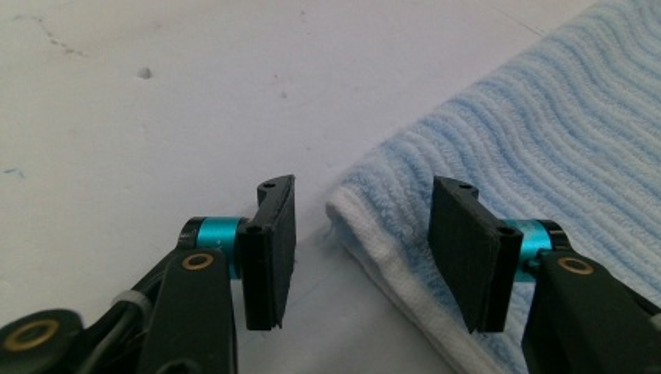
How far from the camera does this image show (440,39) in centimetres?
17.9

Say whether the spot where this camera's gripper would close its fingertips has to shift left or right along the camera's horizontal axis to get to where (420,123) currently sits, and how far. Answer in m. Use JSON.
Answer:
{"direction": "right", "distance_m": 0.023}

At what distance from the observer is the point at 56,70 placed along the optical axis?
139 millimetres

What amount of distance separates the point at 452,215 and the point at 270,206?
0.144ft

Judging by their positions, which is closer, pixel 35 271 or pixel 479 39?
pixel 35 271

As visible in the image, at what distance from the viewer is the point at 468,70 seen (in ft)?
0.551

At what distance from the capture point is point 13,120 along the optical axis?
0.124 metres

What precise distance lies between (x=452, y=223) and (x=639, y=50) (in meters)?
0.187

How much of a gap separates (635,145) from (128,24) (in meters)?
0.238

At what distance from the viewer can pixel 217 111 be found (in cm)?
13.7

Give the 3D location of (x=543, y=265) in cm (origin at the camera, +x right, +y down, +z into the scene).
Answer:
(4.2, 1.5, 6.6)

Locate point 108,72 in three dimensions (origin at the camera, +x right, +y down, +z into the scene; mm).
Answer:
(-94, -48, 141)

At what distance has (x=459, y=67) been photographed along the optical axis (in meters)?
0.169

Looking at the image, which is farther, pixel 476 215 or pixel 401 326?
pixel 401 326

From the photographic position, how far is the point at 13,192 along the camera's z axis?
4.30 inches

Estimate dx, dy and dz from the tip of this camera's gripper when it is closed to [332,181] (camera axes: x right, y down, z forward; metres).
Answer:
(-0.009, -0.010, 0.011)

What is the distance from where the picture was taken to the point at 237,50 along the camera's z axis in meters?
0.157

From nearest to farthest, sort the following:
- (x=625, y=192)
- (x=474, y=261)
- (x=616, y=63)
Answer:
(x=474, y=261) < (x=625, y=192) < (x=616, y=63)

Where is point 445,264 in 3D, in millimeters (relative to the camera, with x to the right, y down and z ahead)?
(29, 20, 87)

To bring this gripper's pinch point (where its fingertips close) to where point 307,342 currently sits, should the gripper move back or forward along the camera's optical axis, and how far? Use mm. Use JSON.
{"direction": "back", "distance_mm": 19}

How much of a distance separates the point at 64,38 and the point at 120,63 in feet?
0.101

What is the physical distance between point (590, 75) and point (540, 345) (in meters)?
0.152

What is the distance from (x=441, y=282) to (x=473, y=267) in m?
0.018

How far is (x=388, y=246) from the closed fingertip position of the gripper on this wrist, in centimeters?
1.7

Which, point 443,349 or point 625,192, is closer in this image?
point 443,349

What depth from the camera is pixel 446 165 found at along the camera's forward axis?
108 millimetres

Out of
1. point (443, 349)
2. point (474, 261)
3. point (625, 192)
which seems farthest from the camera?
point (625, 192)
